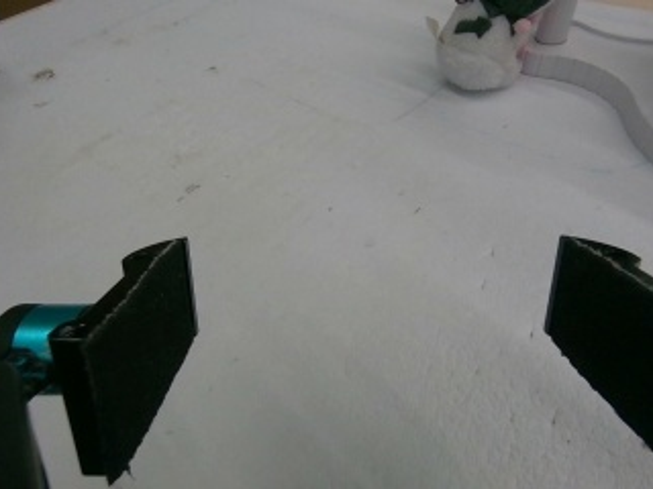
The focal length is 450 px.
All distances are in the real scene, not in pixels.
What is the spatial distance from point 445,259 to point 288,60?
0.224 metres

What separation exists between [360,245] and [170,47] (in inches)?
11.46

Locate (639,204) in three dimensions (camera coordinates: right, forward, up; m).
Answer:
(0.149, 0.210, 0.019)

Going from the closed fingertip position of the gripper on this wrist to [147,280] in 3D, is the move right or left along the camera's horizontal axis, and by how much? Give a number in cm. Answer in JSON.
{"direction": "left", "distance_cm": 4.1}

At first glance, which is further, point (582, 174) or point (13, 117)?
point (13, 117)

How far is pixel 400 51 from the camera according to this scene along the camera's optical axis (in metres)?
0.335

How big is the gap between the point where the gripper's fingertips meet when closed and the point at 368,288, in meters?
0.079

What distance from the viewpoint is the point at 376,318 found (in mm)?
179

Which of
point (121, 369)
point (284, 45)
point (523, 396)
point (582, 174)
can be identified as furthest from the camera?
point (284, 45)

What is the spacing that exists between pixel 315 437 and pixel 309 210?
0.370 ft

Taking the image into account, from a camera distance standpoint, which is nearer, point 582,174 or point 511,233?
point 511,233

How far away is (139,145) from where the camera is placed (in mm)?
285

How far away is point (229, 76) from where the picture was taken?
1.100 feet

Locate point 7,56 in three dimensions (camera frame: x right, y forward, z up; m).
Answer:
(-0.305, 0.418, 0.181)

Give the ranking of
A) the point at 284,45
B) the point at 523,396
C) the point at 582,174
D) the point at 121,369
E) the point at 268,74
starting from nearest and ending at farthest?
the point at 121,369, the point at 523,396, the point at 582,174, the point at 268,74, the point at 284,45

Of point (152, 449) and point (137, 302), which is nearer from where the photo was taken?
point (137, 302)

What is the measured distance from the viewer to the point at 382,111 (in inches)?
11.18

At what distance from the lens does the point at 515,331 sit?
0.555ft

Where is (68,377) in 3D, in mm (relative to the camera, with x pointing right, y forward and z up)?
(-37, 64, -19)

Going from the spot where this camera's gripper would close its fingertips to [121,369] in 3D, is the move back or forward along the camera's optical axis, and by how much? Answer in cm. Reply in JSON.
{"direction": "back", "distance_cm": 4.1}

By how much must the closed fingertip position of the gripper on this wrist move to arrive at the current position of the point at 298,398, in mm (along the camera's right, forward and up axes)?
(-18, 48, -49)

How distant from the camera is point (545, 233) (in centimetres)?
20.3

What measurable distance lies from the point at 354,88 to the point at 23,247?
22.3 cm

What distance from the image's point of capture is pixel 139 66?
0.368 m

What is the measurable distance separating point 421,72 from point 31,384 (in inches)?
11.99

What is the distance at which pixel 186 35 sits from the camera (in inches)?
15.72

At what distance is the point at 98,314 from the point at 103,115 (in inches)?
11.75
